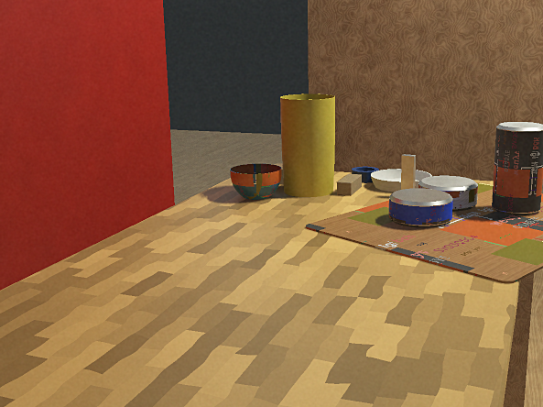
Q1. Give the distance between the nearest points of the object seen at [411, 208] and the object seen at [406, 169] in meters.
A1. 0.090 meters

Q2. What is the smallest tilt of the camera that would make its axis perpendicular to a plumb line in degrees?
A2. 15°

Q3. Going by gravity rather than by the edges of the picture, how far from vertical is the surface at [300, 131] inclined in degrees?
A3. 1°

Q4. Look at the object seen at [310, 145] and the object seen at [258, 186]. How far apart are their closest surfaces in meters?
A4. 0.006 meters

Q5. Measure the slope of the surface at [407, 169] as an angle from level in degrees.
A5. 90°

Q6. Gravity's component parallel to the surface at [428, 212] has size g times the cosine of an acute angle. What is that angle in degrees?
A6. 0°

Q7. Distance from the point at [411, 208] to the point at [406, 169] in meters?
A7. 0.178 meters

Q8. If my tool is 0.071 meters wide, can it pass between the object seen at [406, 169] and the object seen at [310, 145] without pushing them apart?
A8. yes

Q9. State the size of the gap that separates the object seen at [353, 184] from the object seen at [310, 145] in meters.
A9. 0.010 meters

